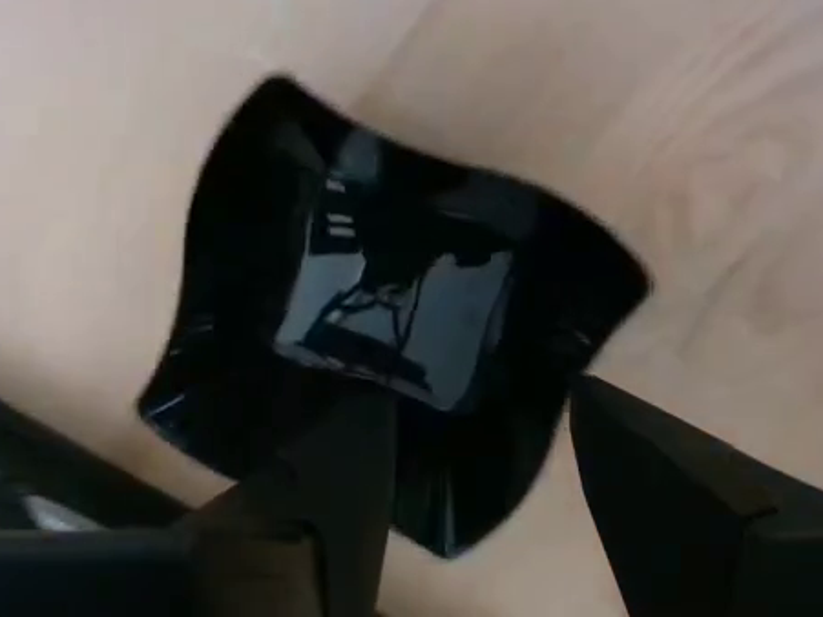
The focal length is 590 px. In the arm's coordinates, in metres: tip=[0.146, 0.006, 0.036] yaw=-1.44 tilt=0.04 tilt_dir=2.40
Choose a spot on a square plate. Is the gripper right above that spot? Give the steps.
Square plate: pixel (389, 316)
Going straight down, the gripper lands at: (470, 334)
Gap right in the picture ≈ -0.019 m
Gap up in the picture ≈ 0.003 m
Picture right, in the arm's axes = (cos(yaw), sin(yaw)) = (cos(-1.44), sin(-1.44)) = (0.130, -0.991)
Picture up, in the arm's axes = (-sin(yaw), cos(yaw)) = (0.991, 0.130)
Move = gap right × picture right + gap up × picture up = -0.019 × (0.130, -0.991) + 0.003 × (0.991, 0.130) = (0.001, 0.019) m
Target = tip + move = (0.146, 0.006) + (0.001, 0.019) = (0.147, 0.025) m
Distance to move = √(0.001² + 0.019²) = 0.019 m
Lined up (within 0.02 m)? 0.019 < 0.02, so yes
